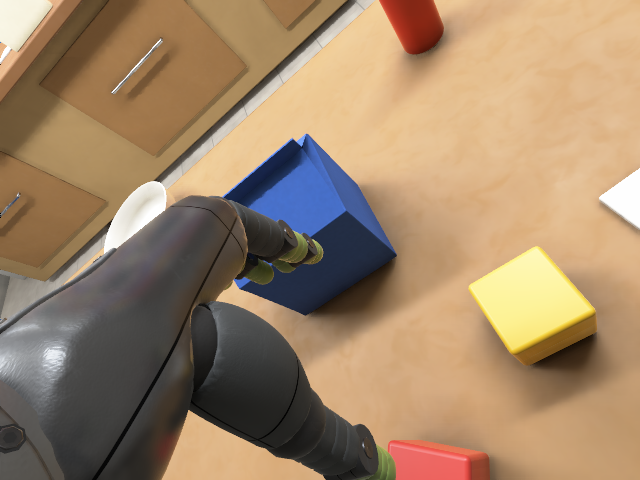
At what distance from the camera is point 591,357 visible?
0.283 m

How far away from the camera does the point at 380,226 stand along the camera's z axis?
0.430 m

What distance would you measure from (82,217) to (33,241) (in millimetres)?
398

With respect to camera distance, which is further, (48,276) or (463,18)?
(48,276)

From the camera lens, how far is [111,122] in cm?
222.7

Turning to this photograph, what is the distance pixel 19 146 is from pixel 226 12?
4.629ft

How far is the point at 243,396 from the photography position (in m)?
0.096

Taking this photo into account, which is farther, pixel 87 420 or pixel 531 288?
pixel 531 288

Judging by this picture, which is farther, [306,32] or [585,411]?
[306,32]

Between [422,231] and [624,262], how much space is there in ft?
0.555

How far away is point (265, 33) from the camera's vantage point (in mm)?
2133

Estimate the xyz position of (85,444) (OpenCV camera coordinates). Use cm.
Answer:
(-3.8, 3.3, 6.2)

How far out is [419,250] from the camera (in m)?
0.396

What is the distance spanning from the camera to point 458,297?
35.5 cm

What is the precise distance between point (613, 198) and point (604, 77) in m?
0.132

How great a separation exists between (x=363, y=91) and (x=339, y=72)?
76mm

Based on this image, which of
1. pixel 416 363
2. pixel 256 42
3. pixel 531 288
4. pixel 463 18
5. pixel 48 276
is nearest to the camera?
pixel 531 288

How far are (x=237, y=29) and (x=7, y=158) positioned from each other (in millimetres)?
1523

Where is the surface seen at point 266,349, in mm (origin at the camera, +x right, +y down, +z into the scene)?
(-14, 29, 101)

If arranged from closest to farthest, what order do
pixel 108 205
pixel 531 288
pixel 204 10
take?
1. pixel 531 288
2. pixel 204 10
3. pixel 108 205

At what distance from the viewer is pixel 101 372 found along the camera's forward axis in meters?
0.069

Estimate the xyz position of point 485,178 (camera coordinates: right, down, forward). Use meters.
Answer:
(0.168, -0.062, 0.386)

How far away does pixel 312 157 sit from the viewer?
0.372 metres
